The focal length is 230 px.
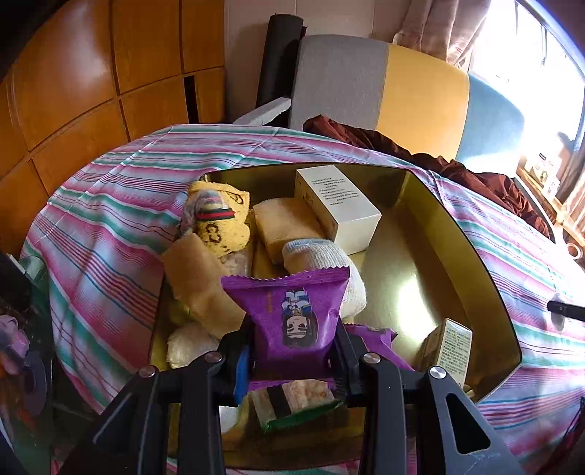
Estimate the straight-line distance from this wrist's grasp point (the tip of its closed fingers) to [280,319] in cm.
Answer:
4.4

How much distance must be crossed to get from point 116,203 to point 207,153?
203 millimetres

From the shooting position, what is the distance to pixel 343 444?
0.382 feet

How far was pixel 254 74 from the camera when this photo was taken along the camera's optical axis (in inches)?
37.77

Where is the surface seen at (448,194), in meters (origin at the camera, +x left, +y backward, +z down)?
(-0.303, -0.345, -0.118)

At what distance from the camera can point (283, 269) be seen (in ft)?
0.690

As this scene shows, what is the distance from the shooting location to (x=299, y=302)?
9.2 centimetres

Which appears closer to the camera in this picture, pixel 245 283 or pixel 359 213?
pixel 245 283

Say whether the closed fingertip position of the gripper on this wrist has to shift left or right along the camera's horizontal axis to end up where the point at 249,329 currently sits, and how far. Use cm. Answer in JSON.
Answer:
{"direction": "left", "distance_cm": 1.8}

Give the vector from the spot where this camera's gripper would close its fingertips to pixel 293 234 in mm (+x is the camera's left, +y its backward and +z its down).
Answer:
(-2, -71, -54)

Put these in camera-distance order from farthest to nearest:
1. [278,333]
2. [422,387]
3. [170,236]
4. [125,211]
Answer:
[125,211]
[170,236]
[278,333]
[422,387]

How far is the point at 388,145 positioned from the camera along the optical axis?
0.468 metres

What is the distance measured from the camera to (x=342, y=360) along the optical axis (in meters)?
0.077

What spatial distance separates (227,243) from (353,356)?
0.134 m

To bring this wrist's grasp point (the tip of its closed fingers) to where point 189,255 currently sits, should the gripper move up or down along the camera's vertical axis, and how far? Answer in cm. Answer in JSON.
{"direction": "up", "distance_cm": 3.5}

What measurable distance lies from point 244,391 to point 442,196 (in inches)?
16.73

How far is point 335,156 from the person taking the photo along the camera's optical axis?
38.4 centimetres

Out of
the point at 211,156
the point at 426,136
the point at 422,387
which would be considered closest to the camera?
the point at 422,387

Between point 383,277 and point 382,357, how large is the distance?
154 mm

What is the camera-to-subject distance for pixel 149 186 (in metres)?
0.323

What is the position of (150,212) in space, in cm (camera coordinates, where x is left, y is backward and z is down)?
(20.4, -27.7, -6.3)

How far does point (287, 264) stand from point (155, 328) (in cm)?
11.3

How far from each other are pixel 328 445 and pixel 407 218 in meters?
0.280

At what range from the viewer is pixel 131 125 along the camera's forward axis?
0.584m

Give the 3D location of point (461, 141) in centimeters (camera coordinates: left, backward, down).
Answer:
(-73.6, -66.6, -49.5)

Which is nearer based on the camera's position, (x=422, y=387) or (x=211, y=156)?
(x=422, y=387)

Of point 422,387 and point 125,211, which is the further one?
point 125,211
